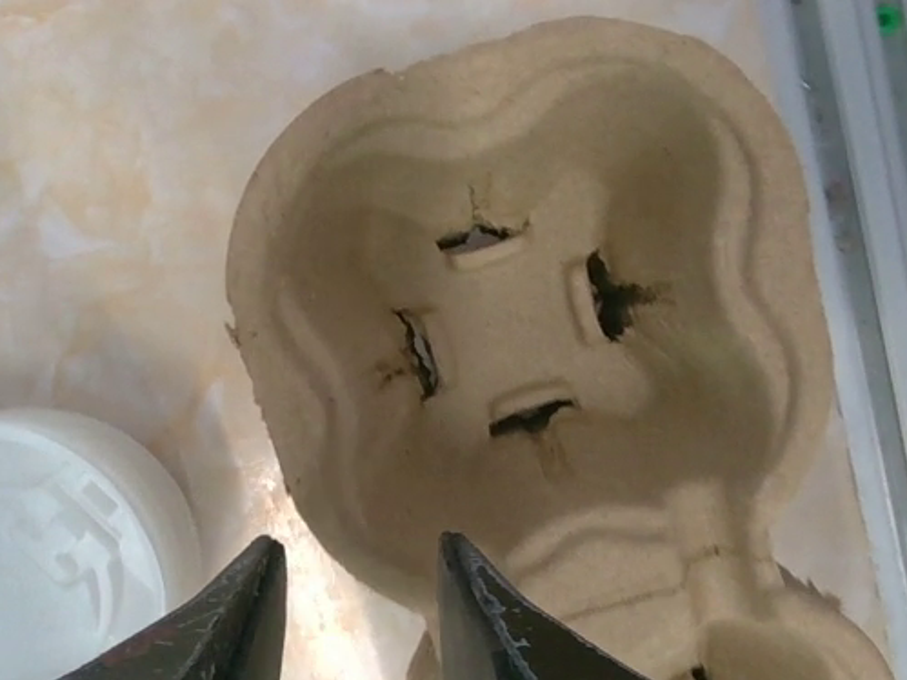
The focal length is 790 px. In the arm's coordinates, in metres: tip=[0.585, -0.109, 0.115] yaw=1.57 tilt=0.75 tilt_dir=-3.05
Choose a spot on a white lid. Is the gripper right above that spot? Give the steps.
White lid: pixel (15, 550)
Where the gripper would land: (367, 534)
Gap right in the image: about -0.100 m
Gap up in the image: about -0.018 m
Image right, in the arm's axes = (cos(yaw), sin(yaw)) = (cos(1.57), sin(1.57)) = (0.001, 1.000)
Image up, in the arm's axes = (-sin(yaw), cos(yaw)) = (-1.000, 0.001)
Move = gap right * image right + gap up * image up = -0.100 * (0.001, 1.000) + (-0.018) * (-1.000, 0.001) = (0.018, -0.100) m
Goal = tip + move = (0.585, -0.109) + (0.018, -0.100) = (0.603, -0.209) m
Length of the move = sqrt(0.018^2 + (-0.100)^2) = 0.102 m
Lined up (within 0.02 m)? 0.102 >= 0.02, so no
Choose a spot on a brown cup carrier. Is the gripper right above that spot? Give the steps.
Brown cup carrier: pixel (524, 290)
Where the gripper would land: (367, 534)
Gap right in the image: about 0.036 m
Gap up in the image: about 0.052 m
Image right, in the arm's axes = (cos(yaw), sin(yaw)) = (cos(1.57), sin(1.57)) = (0.001, 1.000)
Image up, in the arm's axes = (-sin(yaw), cos(yaw)) = (-1.000, 0.001)
Move = gap right * image right + gap up * image up = 0.036 * (0.001, 1.000) + 0.052 * (-1.000, 0.001) = (-0.052, 0.036) m
Goal = tip + move = (0.585, -0.109) + (-0.052, 0.036) = (0.533, -0.073) m
Length of the move = sqrt((-0.052)^2 + 0.036^2) = 0.063 m
Lined up (within 0.02 m)? 0.063 >= 0.02, so no
